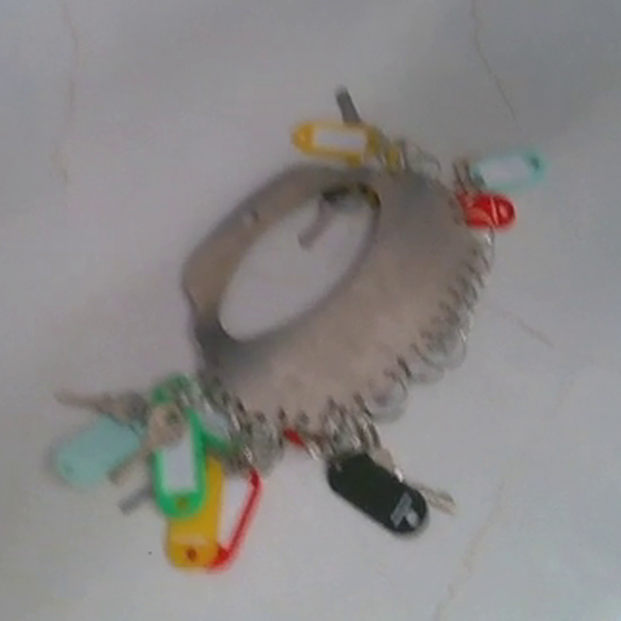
Which way does the keys at <185, 473> slide in the picture if it's pulled away from the black fob, right or left? left
Would sliding the yellow tag at <329, 137> a little leftward in the image bring it nearer to the keys at <185, 473>? yes
